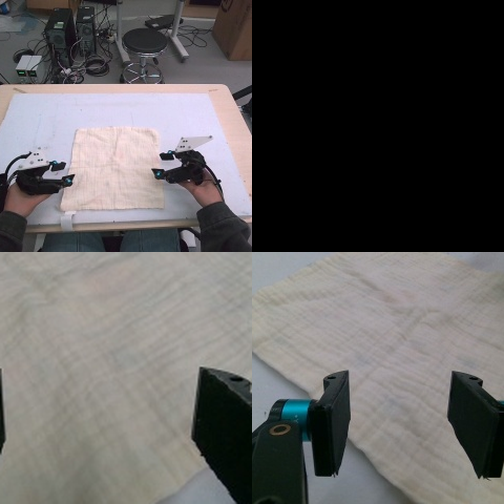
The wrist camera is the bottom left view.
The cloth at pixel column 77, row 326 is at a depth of 8 in.
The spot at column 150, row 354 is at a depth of 8 in.
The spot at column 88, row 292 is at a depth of 9 in.
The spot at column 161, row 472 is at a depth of 6 in.
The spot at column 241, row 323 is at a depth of 8 in.
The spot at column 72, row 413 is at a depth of 7 in.
